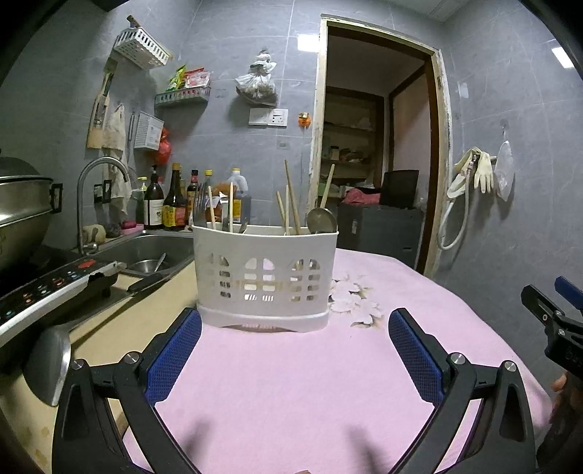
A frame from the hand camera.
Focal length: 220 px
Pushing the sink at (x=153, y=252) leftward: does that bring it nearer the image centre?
no

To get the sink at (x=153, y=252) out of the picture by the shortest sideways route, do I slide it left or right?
left

